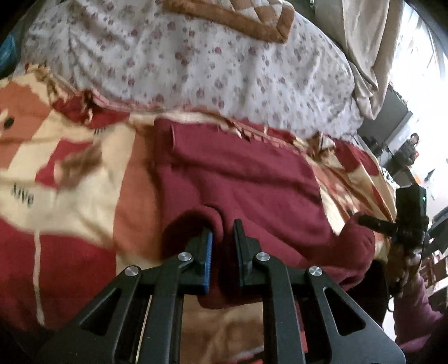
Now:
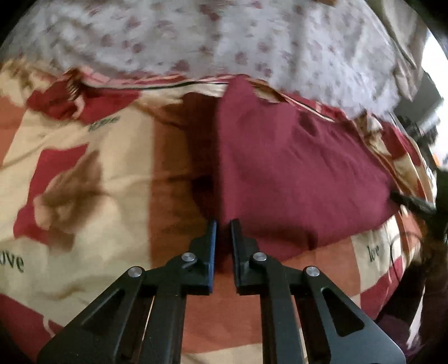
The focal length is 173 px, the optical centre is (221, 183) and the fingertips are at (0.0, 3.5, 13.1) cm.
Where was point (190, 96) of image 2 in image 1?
[160, 120]
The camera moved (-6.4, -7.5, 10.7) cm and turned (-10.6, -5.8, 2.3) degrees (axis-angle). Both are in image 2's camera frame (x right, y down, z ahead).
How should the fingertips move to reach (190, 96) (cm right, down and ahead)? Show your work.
In image 1: (160, 120)
Lens distortion: too large to triangulate
Depth ~ 21.7 cm
Right of the camera ~ -4.4 cm
Down from the camera ~ -12.1 cm
From the fingertips = (right, down, depth) - fingertips = (-4.4, -12.1, 21.7) - (0.0, 3.5, 13.1) = (-4.4, -15.6, 8.6) cm
Would closing now pinch that exact spot? no
